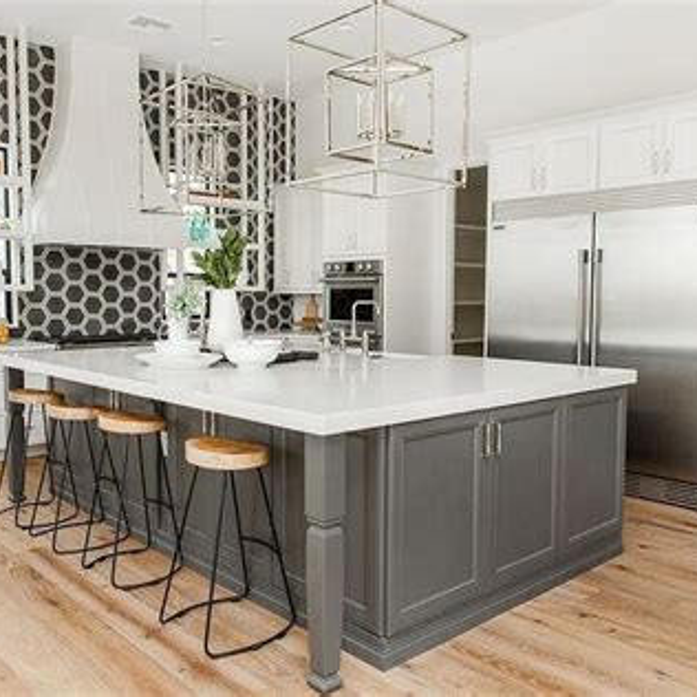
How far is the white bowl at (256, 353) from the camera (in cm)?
348.6
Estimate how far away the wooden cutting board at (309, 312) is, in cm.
753.5
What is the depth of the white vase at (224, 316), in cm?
383.8
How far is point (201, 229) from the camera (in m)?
7.242
